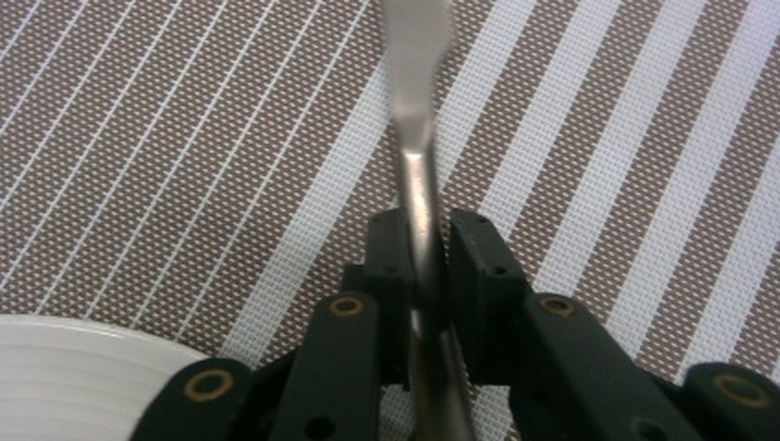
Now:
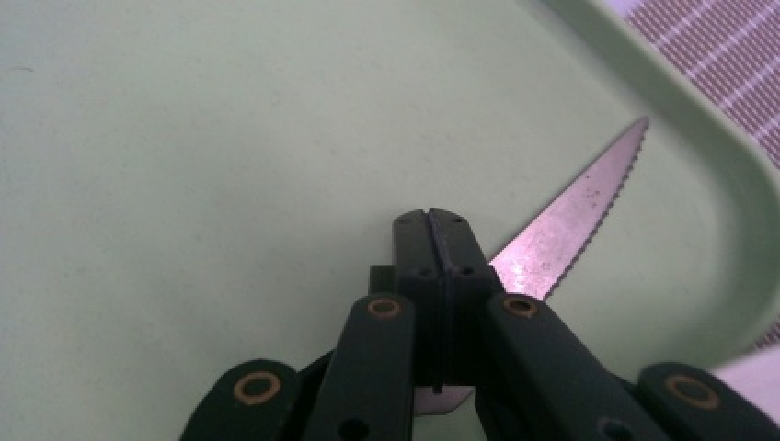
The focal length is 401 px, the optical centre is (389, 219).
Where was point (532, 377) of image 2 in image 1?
on the gripper
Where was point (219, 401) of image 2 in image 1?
on the gripper
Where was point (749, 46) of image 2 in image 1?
out of view
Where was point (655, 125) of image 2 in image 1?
out of view
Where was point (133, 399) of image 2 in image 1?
out of view
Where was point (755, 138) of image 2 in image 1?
out of view
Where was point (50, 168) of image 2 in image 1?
out of view
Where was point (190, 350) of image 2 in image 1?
out of view
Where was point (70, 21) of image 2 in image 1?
out of view
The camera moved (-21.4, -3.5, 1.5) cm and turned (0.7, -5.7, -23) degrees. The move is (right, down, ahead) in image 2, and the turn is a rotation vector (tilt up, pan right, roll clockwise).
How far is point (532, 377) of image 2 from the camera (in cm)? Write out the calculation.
Match in image 1: it moves with the camera, so can't triangulate
Depth by eye ≈ 5.5 cm
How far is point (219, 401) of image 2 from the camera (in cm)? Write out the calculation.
Match in image 1: it moves with the camera, so can't triangulate
Depth by eye ≈ 5.4 cm
